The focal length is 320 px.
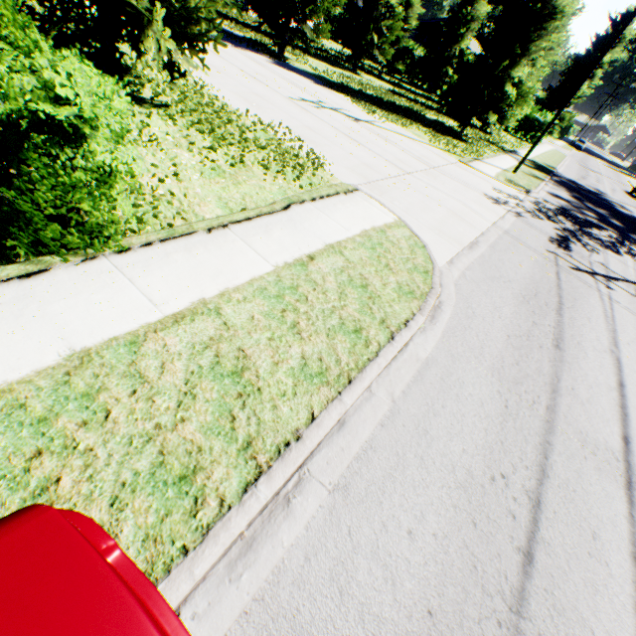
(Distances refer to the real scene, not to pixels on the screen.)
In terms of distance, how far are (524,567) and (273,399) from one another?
2875mm

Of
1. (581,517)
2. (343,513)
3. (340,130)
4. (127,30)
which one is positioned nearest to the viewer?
(343,513)

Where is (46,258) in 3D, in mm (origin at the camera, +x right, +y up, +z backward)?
(-2966, 645, -3471)

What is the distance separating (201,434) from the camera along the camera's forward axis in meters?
2.77

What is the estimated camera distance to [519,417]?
175 inches

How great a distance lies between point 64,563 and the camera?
4.10 feet

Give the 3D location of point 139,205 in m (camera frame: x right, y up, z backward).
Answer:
(-2.64, 1.67, -4.71)

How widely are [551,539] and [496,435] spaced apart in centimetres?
111

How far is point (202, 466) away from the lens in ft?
8.55

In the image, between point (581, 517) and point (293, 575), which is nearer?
point (293, 575)

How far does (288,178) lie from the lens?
288 inches

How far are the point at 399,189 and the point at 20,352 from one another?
364 inches

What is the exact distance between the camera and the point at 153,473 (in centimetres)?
246

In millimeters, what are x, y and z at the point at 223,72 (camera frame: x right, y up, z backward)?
(-3532, 9154, -11836)

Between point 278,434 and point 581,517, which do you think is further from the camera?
point 581,517

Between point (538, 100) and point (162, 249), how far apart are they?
7527 centimetres

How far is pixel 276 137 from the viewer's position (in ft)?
29.3

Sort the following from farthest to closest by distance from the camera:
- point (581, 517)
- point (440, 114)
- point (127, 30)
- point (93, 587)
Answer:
point (440, 114) → point (127, 30) → point (581, 517) → point (93, 587)

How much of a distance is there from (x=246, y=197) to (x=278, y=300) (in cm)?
288

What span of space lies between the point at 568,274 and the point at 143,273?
1086 centimetres

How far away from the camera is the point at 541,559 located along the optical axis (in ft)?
10.3

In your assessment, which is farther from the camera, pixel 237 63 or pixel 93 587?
pixel 237 63

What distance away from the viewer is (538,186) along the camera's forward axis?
17297 millimetres
